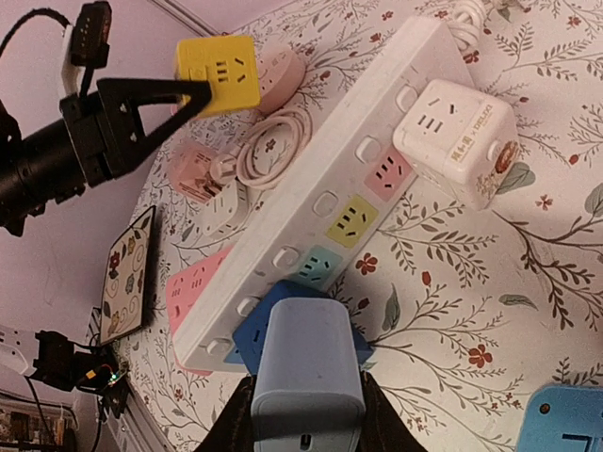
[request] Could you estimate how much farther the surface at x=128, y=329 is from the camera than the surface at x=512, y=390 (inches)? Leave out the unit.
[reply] 11.1
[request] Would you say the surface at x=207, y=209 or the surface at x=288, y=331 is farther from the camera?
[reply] surface at x=207, y=209
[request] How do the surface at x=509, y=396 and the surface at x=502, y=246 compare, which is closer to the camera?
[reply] surface at x=509, y=396
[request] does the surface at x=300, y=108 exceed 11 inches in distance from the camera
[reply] yes
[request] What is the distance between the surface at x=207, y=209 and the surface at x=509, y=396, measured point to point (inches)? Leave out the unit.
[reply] 14.0
